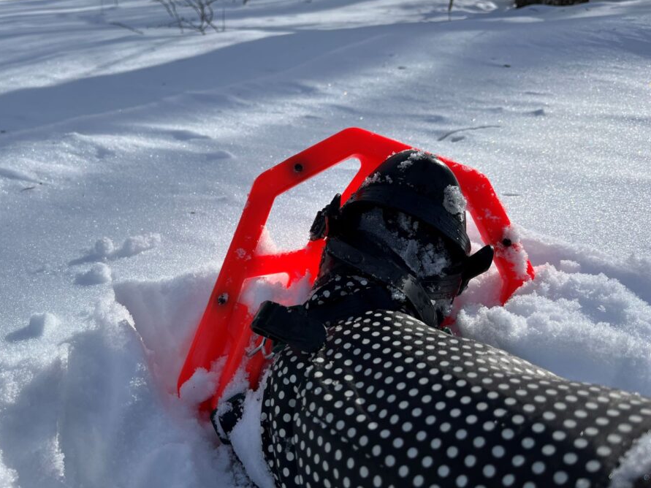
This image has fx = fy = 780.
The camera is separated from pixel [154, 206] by 801 mm.
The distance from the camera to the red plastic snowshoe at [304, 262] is 655 mm.
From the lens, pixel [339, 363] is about 491 mm away.
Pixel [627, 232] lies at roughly 676 mm from the camera.
